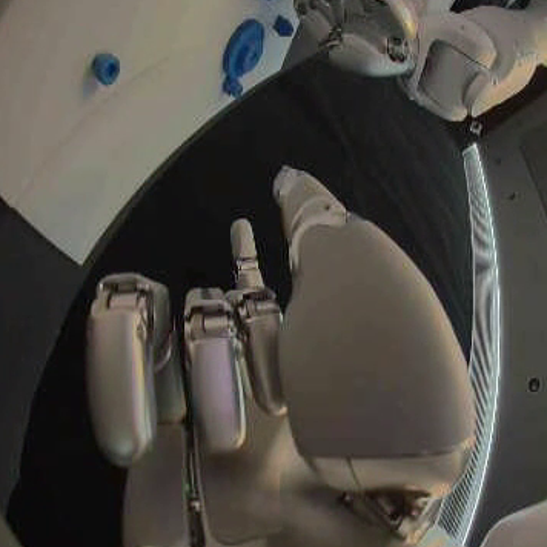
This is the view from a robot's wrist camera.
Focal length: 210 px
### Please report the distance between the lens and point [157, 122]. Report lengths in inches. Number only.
6.8

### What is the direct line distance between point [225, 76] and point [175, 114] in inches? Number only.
3.0

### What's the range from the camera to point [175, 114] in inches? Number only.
7.4

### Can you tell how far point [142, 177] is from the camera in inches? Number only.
8.0

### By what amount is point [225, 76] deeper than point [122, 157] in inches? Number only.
2.2

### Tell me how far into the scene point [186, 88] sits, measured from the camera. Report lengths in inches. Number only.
6.8

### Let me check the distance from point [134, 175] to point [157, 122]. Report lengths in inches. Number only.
2.1

